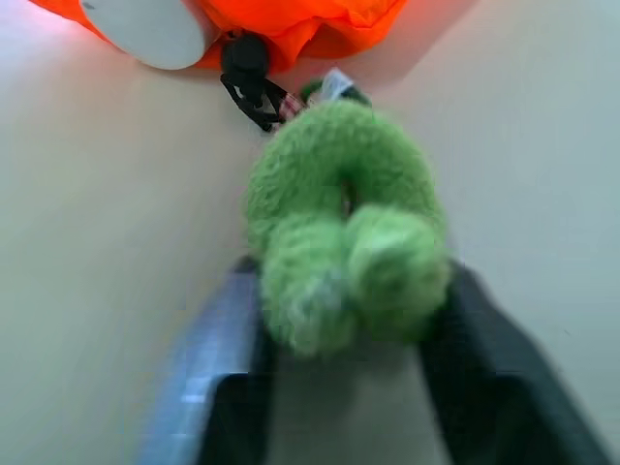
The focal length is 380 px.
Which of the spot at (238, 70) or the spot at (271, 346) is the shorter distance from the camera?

spot at (271, 346)

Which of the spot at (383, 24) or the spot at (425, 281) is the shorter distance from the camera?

spot at (425, 281)

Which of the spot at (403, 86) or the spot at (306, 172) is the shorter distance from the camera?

spot at (306, 172)

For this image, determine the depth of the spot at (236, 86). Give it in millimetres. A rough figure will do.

122

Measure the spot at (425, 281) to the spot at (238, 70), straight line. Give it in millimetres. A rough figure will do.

90

